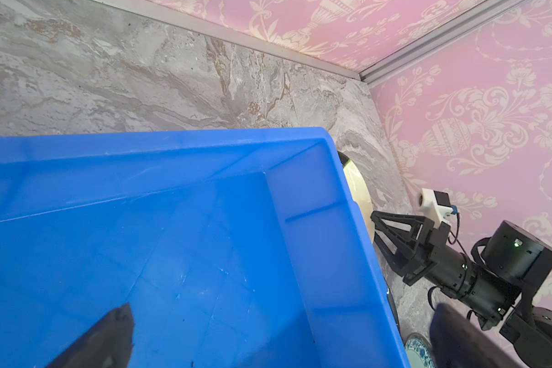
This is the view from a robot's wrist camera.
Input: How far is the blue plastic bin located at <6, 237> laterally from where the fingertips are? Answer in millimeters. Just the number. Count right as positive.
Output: -162
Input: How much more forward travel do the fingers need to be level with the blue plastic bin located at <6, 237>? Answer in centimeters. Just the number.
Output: 7.7
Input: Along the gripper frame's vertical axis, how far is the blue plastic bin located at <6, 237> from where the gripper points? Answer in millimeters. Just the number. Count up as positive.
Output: -39
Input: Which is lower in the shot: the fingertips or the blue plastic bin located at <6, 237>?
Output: the fingertips
